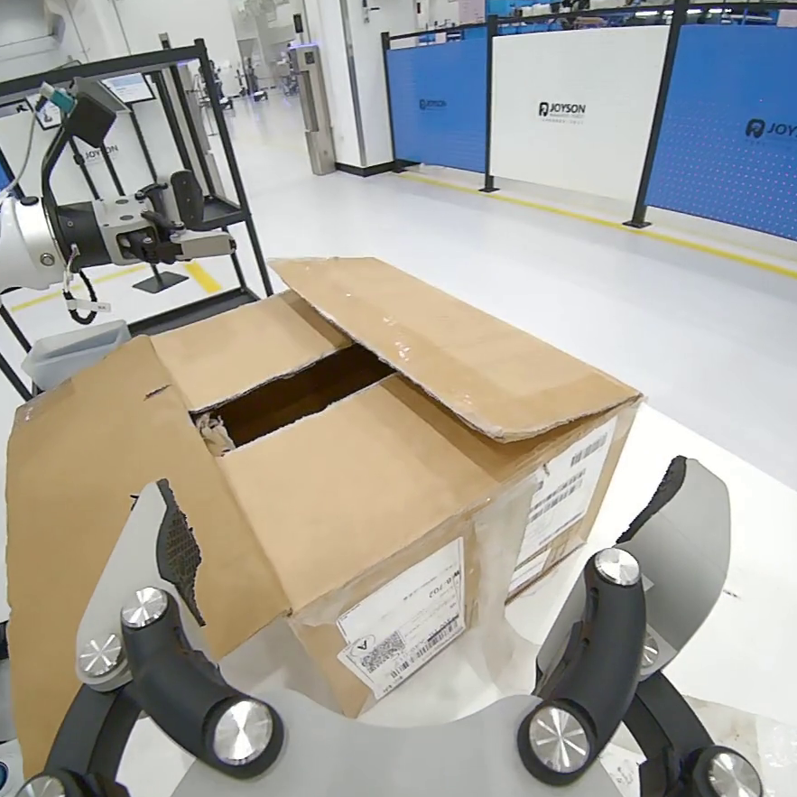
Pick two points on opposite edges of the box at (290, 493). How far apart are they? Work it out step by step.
True size ≈ 35.9 cm
Endpoints: (8, 542), (625, 435)
Size in pixels = √((625 - 8)² + (542 - 435)²) = 626 px
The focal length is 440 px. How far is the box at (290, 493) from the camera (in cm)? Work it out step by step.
Distance from the camera = focal length · true size / size in pixels = 440 · 35.9 / 626 = 25.2 cm
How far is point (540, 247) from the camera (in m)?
2.637
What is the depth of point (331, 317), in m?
0.322
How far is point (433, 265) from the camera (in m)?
2.566
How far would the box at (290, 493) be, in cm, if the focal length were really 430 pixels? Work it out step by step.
Distance from the camera = focal length · true size / size in pixels = 430 · 35.9 / 626 = 24.7 cm
